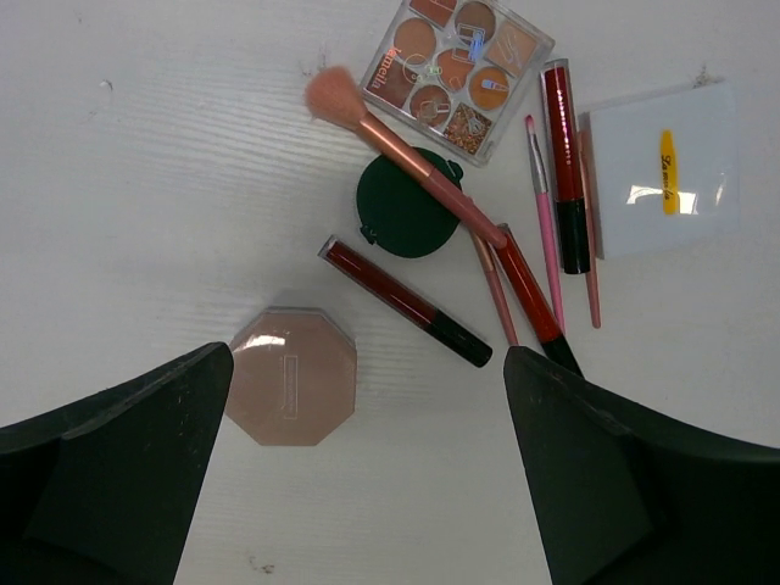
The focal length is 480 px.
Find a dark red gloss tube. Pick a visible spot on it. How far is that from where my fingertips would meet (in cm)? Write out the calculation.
Where the fingertips would meet: pixel (367, 354), depth ≈ 14.9 cm
Dark red gloss tube: pixel (434, 322), depth ≈ 24.1 cm
Ahead = object depth − fingertip depth = 24.1 − 14.9 = 9.2 cm
Right of the fingertips ≈ 3.0 cm
Down from the fingertips ≈ -0.6 cm
Total distance = √(ahead² + right² + down²) = √(9.2² + 3.0² + (-0.6)²) = 9.7 cm
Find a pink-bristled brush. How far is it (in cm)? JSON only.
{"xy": [334, 100], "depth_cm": 21.3}
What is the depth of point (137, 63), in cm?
20.9
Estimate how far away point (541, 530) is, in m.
0.12
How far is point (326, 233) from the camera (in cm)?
23.5
